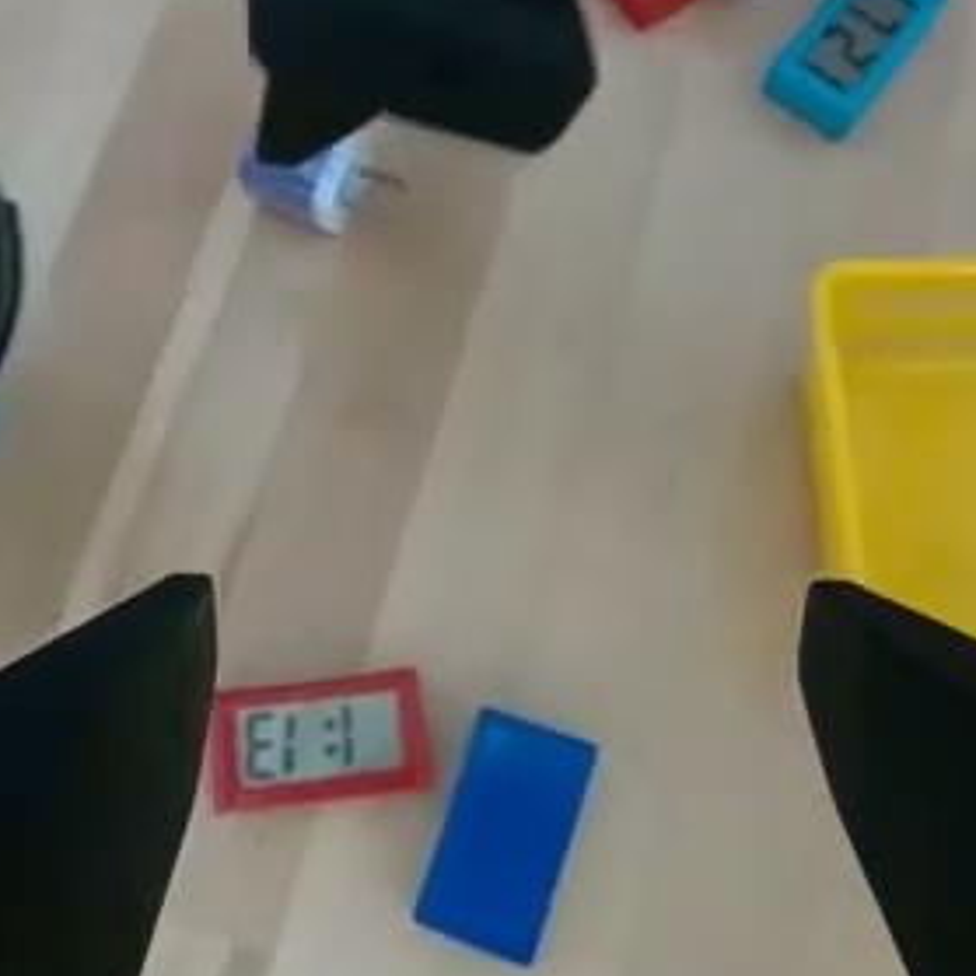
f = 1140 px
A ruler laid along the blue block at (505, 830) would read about 6 centimeters.
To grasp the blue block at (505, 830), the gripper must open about 3 centimeters.
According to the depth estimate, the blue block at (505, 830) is 31 centimeters from the camera.
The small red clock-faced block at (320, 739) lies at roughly 32 centimeters from the camera.
